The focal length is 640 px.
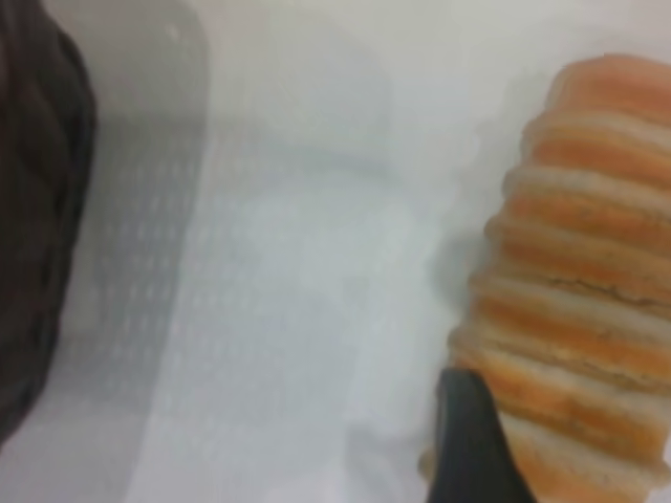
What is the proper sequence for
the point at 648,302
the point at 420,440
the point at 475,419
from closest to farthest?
1. the point at 475,419
2. the point at 648,302
3. the point at 420,440

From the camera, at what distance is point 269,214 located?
8.67 inches

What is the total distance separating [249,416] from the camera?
21.5cm

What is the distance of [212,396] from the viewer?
21.7 centimetres

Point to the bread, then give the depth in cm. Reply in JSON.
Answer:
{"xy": [587, 272], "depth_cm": 16.4}

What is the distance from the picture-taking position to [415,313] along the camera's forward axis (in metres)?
0.212

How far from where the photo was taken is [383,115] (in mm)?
219

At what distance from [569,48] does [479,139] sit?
42mm

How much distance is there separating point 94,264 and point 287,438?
91 millimetres

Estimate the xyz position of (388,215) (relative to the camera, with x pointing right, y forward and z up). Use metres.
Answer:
(0.020, 0.215, 0.014)

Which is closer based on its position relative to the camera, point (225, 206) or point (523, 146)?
point (523, 146)

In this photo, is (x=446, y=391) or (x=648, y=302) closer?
(x=446, y=391)

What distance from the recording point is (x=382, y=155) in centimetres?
21.7

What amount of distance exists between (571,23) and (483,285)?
0.100m

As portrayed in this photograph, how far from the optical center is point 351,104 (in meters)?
0.220

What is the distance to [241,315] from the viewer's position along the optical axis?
0.218 metres

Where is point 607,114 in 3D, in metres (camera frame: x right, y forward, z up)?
(0.073, 0.170, 0.038)

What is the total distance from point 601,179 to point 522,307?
0.128ft
